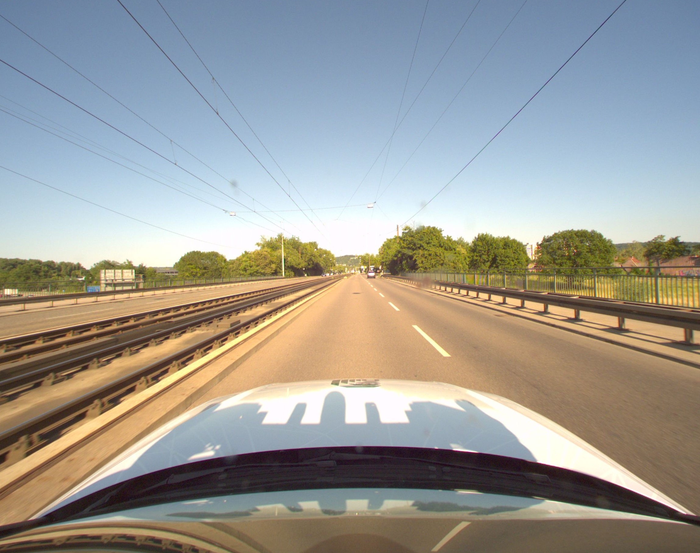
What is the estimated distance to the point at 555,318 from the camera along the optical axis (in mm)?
8413

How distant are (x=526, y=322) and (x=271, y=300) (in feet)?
37.5

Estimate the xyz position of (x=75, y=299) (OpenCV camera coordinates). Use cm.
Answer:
(-1619, 130, 1757)

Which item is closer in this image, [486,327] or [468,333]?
[468,333]

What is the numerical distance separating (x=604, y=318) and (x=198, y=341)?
34.7ft

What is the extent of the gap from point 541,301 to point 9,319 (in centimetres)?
1958

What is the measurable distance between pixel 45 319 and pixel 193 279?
86.0 feet

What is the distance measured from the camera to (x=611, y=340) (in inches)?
234

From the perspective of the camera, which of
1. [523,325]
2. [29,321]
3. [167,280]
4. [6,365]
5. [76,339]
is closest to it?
[6,365]

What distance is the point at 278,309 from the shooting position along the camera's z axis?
11072mm

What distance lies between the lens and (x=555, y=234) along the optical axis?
2883 inches

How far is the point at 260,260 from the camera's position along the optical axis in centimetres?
7561

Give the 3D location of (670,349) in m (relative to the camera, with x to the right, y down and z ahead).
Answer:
(5.66, 1.26, 5.22)

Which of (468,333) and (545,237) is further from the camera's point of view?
(545,237)

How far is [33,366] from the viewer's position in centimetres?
479

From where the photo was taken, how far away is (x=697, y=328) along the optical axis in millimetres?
4934

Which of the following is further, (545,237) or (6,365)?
(545,237)

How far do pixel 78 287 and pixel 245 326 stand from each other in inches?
834

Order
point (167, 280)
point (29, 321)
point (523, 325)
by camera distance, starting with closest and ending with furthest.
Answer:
point (523, 325), point (29, 321), point (167, 280)

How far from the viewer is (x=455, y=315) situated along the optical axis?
9.77m

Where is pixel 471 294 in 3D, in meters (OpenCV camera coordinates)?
(6.87, 0.97, 16.60)

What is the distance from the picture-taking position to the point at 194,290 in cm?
2917

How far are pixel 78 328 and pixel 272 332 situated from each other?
18.7 ft
